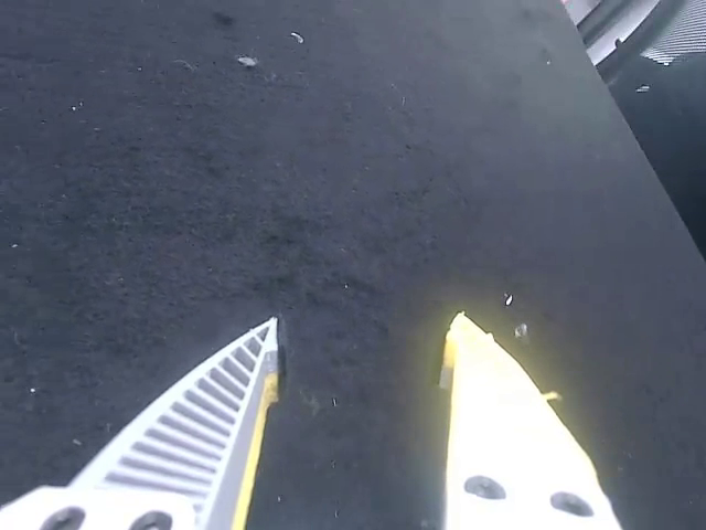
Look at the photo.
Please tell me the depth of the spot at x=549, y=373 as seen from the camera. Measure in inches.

10.6in.

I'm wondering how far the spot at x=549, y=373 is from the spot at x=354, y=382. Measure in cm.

11.9cm.

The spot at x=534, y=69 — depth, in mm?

420mm.

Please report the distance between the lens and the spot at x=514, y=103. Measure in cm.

37.9cm.

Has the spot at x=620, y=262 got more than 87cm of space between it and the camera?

No.

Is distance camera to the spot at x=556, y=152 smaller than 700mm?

Yes.

